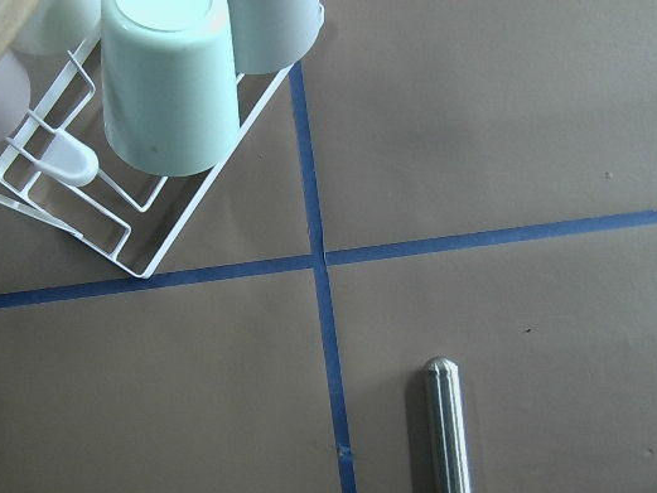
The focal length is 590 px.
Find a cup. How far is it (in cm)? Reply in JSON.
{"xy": [167, 49], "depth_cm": 26.0}
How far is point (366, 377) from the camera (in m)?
0.405
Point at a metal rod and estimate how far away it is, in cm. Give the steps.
Location: (447, 423)
Edge pixels: (438, 483), (469, 480)
Span in pixels = sqrt((469 - 438)**2 + (483 - 480)**2) = 31 px
Real span ~ 2.0 cm
Depth = focal length * real span / span in pixels = 590 * 2.0 / 31 = 38.1 cm
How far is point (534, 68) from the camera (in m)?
0.410
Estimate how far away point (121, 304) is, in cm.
41.3
